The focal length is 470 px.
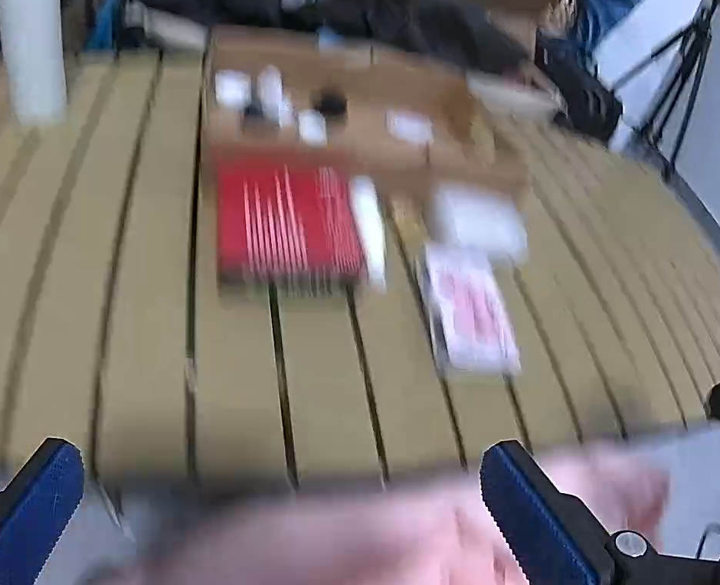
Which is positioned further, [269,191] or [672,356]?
[672,356]

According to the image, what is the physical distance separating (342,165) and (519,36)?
26.10 inches

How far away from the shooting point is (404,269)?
1.293 ft

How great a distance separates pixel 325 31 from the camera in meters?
0.702

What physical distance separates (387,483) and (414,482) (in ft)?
0.059

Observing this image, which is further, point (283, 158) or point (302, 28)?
point (302, 28)

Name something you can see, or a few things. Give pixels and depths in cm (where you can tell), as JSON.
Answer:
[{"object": "white tube", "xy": [372, 233], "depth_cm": 37.6}, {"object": "tripod", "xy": [690, 65]}, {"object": "slatted wooden table", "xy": [100, 310], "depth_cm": 28.4}, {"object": "white box", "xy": [483, 218], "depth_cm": 41.2}, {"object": "red booklet", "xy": [288, 226], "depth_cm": 33.5}, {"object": "pink-and-white packet", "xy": [472, 318], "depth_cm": 35.6}]

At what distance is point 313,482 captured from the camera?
0.260 m

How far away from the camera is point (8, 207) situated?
0.312m

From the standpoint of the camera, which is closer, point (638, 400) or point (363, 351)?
point (363, 351)

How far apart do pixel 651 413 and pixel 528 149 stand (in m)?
0.408

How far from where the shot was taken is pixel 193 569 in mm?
215

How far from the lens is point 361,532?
21.3 centimetres

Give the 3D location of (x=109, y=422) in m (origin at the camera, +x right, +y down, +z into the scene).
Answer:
(-0.145, 0.076, 0.241)

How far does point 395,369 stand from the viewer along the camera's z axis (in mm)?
328

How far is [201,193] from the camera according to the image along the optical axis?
0.382 metres

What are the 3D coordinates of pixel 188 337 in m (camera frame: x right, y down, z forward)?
(-0.111, 0.029, 0.294)

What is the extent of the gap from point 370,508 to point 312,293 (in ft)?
0.545
